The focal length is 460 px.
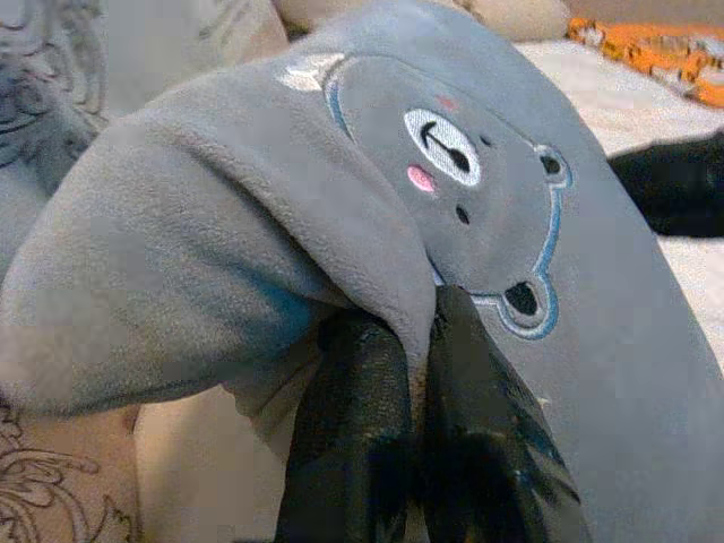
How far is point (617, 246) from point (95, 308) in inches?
5.55

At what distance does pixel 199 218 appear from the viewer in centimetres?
7.1

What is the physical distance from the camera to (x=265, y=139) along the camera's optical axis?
3.23 inches

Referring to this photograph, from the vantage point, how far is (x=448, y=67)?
15.3cm

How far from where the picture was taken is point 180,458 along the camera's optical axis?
234 mm

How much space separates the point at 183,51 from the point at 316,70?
14.40 inches

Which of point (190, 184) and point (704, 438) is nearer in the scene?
point (190, 184)

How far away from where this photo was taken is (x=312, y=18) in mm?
993

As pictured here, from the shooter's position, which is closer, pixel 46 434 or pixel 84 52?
pixel 46 434

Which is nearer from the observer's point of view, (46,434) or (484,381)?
(484,381)

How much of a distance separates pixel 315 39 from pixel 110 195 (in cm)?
8.9

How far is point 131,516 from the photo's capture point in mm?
201

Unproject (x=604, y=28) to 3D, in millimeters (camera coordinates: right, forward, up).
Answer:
(602, 1164, 618)

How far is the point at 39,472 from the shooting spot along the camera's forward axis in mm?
161

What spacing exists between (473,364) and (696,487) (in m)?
0.100

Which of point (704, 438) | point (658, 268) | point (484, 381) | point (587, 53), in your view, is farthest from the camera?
point (587, 53)

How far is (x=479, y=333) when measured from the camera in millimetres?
76

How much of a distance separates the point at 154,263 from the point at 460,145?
0.278 ft

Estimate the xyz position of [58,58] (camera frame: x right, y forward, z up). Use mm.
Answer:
(-158, 237, 111)

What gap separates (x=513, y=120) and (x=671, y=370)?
0.089 metres

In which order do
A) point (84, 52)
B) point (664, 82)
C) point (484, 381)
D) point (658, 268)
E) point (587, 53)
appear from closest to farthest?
1. point (484, 381)
2. point (658, 268)
3. point (84, 52)
4. point (664, 82)
5. point (587, 53)

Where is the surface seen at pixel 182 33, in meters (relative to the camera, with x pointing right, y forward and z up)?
(-0.163, 0.413, 0.215)

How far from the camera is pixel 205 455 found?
0.769 feet
